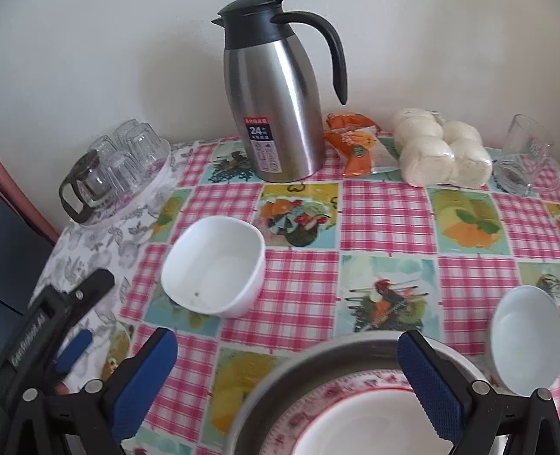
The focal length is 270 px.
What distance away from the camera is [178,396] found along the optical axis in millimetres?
237

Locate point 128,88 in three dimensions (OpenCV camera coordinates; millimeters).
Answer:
(-343, -326, 474)

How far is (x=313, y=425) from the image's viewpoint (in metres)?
0.172

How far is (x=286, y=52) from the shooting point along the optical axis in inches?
10.75

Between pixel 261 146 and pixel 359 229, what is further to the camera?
pixel 261 146

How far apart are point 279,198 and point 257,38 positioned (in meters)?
0.227

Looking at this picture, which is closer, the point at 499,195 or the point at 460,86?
the point at 499,195

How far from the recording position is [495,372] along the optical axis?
0.146m

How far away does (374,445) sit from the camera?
0.156 meters

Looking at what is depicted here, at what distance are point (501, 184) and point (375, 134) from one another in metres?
0.235

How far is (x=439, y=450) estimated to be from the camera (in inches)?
5.15

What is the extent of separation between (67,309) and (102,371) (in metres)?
0.248

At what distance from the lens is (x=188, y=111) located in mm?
513

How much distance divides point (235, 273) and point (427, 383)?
0.892 feet

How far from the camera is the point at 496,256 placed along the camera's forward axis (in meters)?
0.257

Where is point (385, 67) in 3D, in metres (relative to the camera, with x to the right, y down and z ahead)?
(0.180, -0.283, 0.374)

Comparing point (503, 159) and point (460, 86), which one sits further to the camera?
point (460, 86)

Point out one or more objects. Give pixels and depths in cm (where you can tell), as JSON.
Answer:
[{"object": "metal basin", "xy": [263, 406], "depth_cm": 17.3}, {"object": "floral plate", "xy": [280, 423], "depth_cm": 16.1}, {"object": "orange snack packet", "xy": [351, 142], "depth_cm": 36.8}, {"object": "small white round bowl", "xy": [526, 341]}, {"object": "glass mug", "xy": [526, 155]}, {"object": "red-rimmed white bowl", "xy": [371, 444], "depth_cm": 15.7}]
